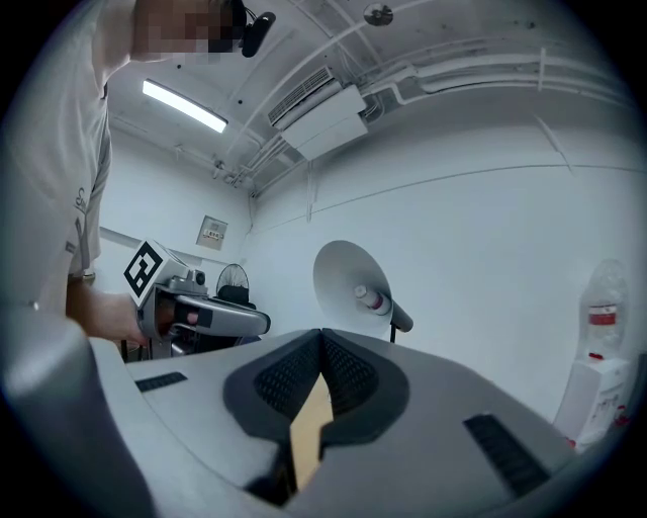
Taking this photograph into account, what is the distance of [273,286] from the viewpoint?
1881 mm

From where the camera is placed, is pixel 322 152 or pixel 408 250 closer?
pixel 408 250

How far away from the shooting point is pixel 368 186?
1377mm

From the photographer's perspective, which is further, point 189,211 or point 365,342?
point 189,211

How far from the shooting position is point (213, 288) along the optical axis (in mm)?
2320

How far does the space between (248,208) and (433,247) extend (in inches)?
124.68

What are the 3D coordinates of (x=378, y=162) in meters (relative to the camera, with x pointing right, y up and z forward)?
(0.557, 0.954, 1.378)

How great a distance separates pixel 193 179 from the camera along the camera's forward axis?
6.733 ft

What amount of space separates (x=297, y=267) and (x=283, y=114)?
1676 millimetres

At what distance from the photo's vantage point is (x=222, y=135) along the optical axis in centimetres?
165.6

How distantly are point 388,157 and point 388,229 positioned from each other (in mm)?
807

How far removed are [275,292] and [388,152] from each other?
6.713ft

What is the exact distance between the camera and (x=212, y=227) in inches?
93.12

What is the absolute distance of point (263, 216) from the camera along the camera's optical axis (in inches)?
103.87

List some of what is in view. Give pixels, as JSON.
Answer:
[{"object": "shade", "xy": [348, 283]}]

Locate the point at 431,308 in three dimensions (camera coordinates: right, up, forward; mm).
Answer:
(677, -334, 824)

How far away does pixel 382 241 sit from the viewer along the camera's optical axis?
115.5 centimetres
